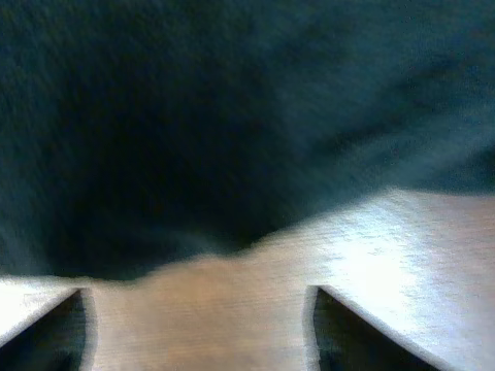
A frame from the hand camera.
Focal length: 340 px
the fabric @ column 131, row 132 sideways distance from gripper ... Left: 0.013m.
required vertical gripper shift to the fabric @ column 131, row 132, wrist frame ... Up: 0.052m.
